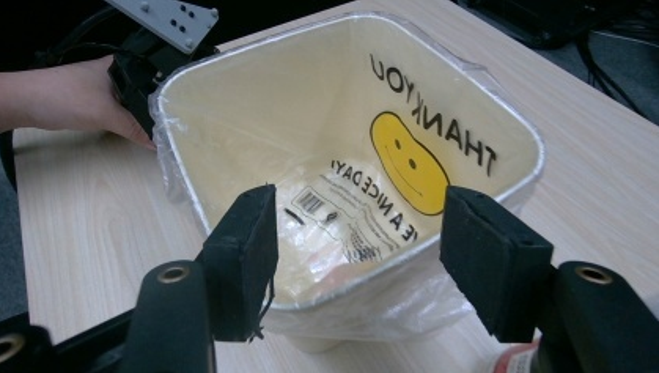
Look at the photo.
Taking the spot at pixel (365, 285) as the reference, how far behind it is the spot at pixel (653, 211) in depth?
Approx. 6.9 in.

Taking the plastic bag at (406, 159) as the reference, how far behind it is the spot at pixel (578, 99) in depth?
Approx. 5.4 in.

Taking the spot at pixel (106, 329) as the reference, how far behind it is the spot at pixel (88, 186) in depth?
Approx. 10.3 in.

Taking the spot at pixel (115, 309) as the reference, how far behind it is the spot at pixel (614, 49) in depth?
Approx. 48.6 in.

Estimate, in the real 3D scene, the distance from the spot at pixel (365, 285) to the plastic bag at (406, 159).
Approx. 5.7 in.

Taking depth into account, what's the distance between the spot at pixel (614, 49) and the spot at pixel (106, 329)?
Approx. 79.8 in.

